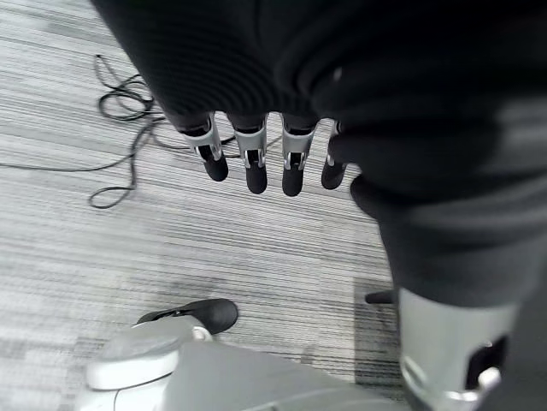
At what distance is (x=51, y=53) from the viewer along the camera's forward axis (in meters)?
0.61

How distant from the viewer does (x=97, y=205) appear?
538 mm

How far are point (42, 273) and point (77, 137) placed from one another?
28.8cm

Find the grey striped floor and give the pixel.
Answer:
(129, 241)

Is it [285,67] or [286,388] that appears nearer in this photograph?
[285,67]

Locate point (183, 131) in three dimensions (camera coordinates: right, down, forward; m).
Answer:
(-0.043, -0.040, 0.119)

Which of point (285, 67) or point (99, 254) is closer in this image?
point (285, 67)

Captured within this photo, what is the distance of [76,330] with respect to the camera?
1.553ft

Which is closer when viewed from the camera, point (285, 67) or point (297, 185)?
point (285, 67)

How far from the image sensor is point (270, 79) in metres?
0.07

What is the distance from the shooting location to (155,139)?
60.5cm

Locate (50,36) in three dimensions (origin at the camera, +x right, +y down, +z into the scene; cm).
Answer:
(-55.0, -44.5, 62.8)

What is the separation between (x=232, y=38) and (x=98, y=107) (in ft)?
2.31

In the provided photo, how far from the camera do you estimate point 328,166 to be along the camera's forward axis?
159 millimetres

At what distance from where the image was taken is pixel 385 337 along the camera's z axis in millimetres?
592

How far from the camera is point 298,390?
151 millimetres

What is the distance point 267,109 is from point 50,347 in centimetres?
60.0

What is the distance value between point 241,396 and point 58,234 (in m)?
0.54
